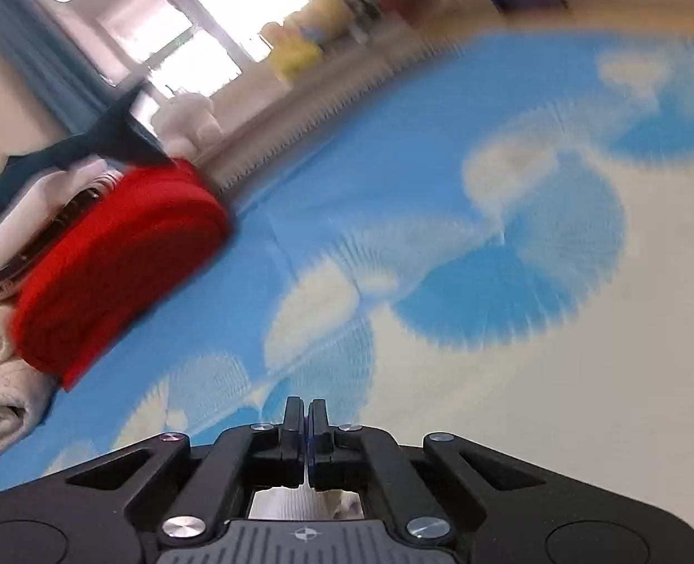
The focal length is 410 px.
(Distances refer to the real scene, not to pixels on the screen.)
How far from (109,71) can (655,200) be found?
2.176 meters

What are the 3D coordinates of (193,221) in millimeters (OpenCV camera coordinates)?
(-296, -120, 760)

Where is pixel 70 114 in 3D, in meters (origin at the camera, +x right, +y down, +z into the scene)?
(-1.169, -0.756, 1.398)

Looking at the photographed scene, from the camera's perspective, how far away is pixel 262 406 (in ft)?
1.317

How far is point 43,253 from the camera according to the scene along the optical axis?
2.464ft

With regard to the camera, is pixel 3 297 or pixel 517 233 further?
pixel 3 297

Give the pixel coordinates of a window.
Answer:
(179, 31)

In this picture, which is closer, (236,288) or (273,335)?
(273,335)

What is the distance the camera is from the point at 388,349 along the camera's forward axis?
0.367 m

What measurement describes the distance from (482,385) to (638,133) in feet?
1.158

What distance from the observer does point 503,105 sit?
593 millimetres

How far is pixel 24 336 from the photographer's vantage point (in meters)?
0.698

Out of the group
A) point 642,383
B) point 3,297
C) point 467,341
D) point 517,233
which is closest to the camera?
point 642,383

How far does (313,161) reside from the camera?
35.45 inches

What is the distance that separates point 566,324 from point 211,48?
2051mm

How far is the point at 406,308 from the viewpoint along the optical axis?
0.391m

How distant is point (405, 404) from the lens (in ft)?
1.016

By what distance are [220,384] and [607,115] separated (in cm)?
59.6
